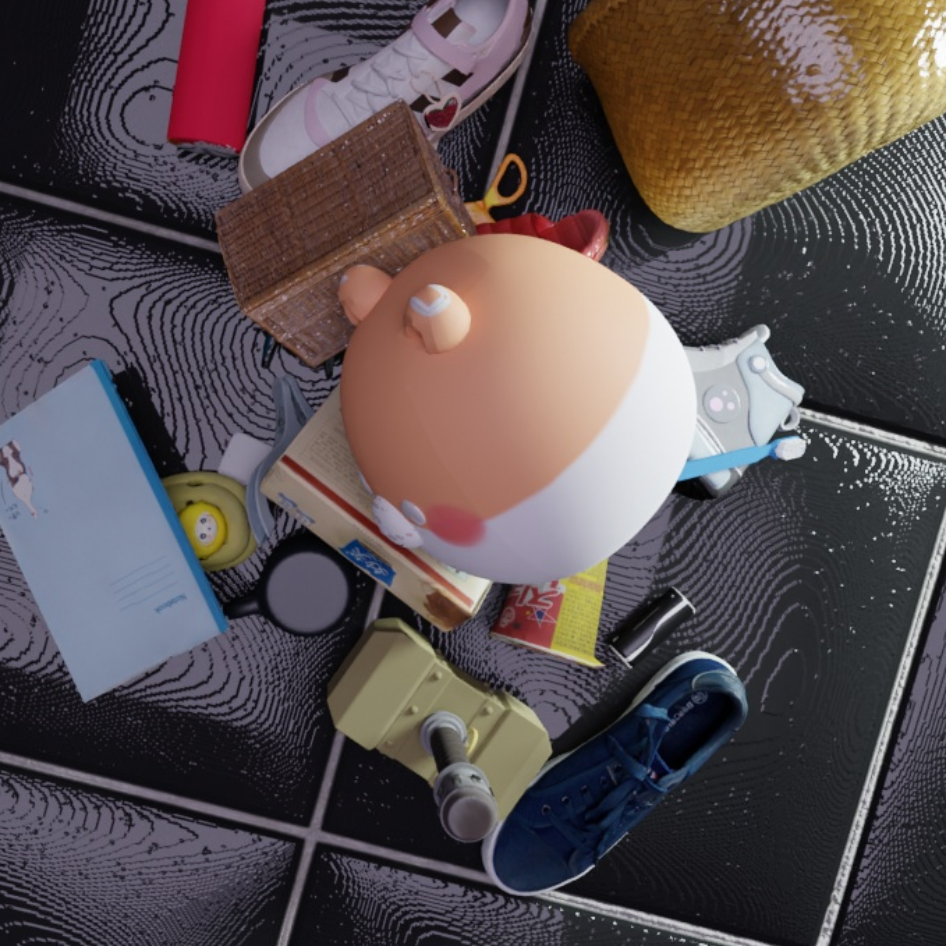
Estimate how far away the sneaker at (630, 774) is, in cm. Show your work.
Edge pixels: (497, 884), (731, 665)
Physical size across the line of sight ≈ 28.6 cm
Apparent size = √((731 - 497)² + (884 - 665)²) = 320 px
Focal length ≈ 1280 px
Depth = focal length · physical size / apparent size = 1280 · 28.6 / 320 = 114.4 cm
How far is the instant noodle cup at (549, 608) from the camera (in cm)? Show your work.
Edge pixels: (491, 628), (598, 627)
Physical size across the line of sight ≈ 9.6 cm
Apparent size = √((598 - 491)² + (628 - 627)²) = 107 px
Depth = focal length · physical size / apparent size = 1280 · 9.6 / 107 = 114.8 cm
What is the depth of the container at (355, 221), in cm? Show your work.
Edge pixels: (239, 309), (454, 178)
Physical size across the line of sight ≈ 20.6 cm
Apparent size = √((454 - 239)² + (309 - 178)²) = 252 px
Depth = focal length · physical size / apparent size = 1280 · 20.6 / 252 = 104.6 cm
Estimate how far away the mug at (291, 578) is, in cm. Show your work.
Edge pixels: (305, 532), (231, 619)
Physical size across the line of sight ≈ 10.1 cm
Apparent size = √((305 - 231)² + (619 - 532)²) = 114 px
Depth = focal length · physical size / apparent size = 1280 · 10.1 / 114 = 113.4 cm
